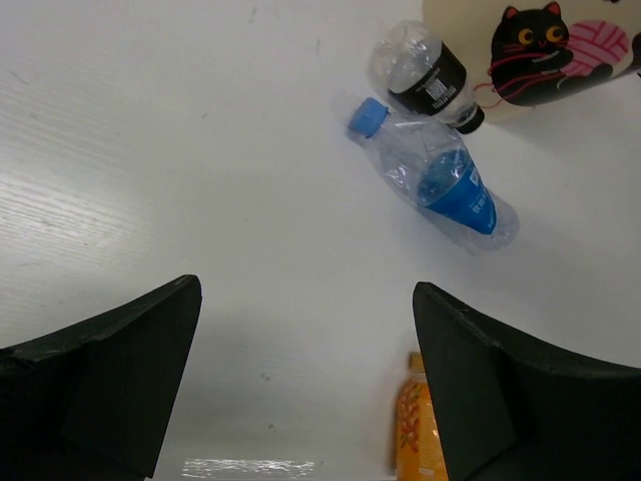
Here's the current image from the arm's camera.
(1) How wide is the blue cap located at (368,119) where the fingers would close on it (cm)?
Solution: Roughly 2.4 cm.
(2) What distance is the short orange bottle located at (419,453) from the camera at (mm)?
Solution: Roughly 338 mm.
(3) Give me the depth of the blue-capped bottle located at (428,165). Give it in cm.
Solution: Roughly 38.5 cm.
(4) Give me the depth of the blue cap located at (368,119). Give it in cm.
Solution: Roughly 34.8 cm.
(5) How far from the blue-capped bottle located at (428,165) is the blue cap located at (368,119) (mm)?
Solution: Roughly 80 mm.
